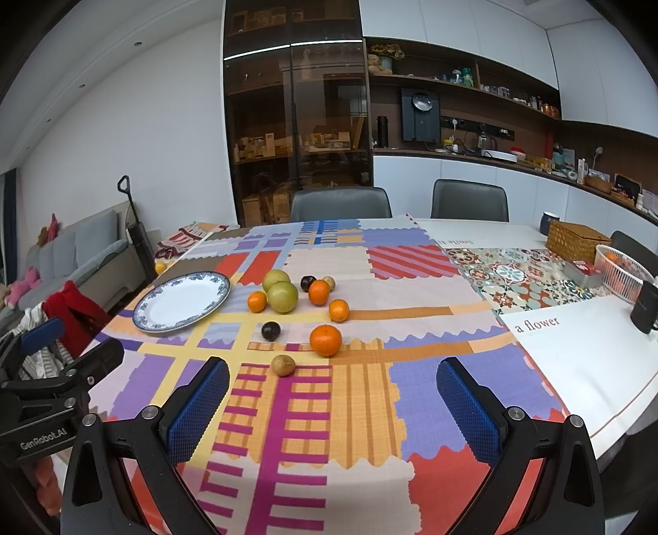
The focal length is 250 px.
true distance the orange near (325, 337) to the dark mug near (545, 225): 97 cm
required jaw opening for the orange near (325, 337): 4 cm
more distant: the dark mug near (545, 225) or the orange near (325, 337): the dark mug
